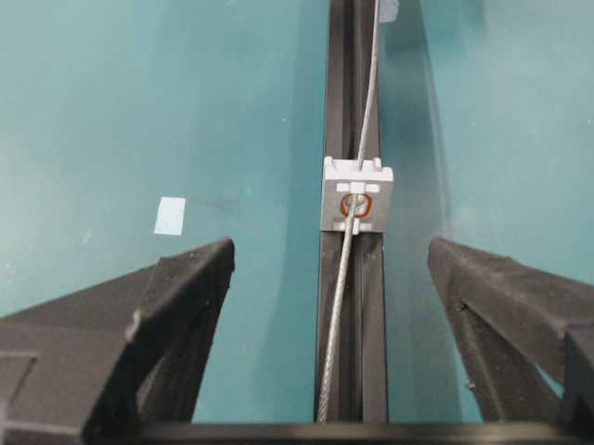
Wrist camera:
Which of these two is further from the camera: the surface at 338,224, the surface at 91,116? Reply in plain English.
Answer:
The farther one is the surface at 91,116.
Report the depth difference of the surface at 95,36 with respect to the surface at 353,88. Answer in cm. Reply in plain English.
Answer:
By about 7.0cm.
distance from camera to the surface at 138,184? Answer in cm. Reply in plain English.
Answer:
The camera is 24.9cm from the surface at 138,184.
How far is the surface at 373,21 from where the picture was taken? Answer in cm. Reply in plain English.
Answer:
Roughly 24.9cm from the viewpoint.
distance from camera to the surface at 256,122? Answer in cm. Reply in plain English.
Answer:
26.7cm from the camera.
